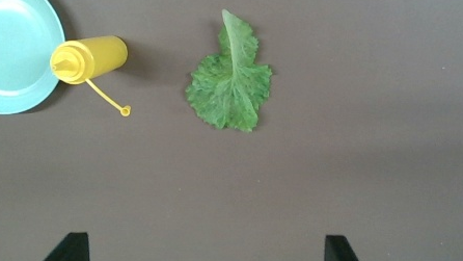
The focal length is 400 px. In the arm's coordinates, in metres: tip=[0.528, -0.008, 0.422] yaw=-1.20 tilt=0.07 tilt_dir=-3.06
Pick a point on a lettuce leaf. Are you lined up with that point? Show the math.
Lettuce leaf: at (228, 88)
Spot straight below the gripper: (232, 88)
Error right in the picture: about -0.005 m
Error up in the picture: about -0.001 m
Picture right, in the arm's axes = (cos(yaw), sin(yaw)) = (cos(-1.20), sin(-1.20)) = (0.362, -0.932)
Picture up, in the arm's axes = (-sin(yaw), cos(yaw)) = (0.932, 0.362)
Move = error right * picture right + error up * picture up = -0.005 * (0.362, -0.932) + (-0.001) * (0.932, 0.362) = (-0.003, 0.004) m
New position = tip + move = (0.528, -0.008) + (-0.003, 0.004) = (0.525, -0.004) m
Length of the move = sqrt((-0.003)^2 + 0.004^2) = 0.005 m
Lined up (within 0.02 m)? 0.005 < 0.02, so yes
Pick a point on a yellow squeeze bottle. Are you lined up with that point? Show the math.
Yellow squeeze bottle: at (79, 60)
Spot straight below the gripper: (232, 88)
Error right in the picture: about -0.159 m
Error up in the picture: about 0.052 m
Picture right, in the arm's axes = (cos(yaw), sin(yaw)) = (cos(-1.20), sin(-1.20)) = (0.362, -0.932)
Picture up, in the arm's axes = (-sin(yaw), cos(yaw)) = (0.932, 0.362)
Move = error right * picture right + error up * picture up = -0.159 * (0.362, -0.932) + 0.052 * (0.932, 0.362) = (-0.009, 0.167) m
New position = tip + move = (0.528, -0.008) + (-0.009, 0.167) = (0.519, 0.159) m
Length of the move = sqrt((-0.009)^2 + 0.167^2) = 0.167 m
Lined up (within 0.02 m)? 0.167 >= 0.02, so no
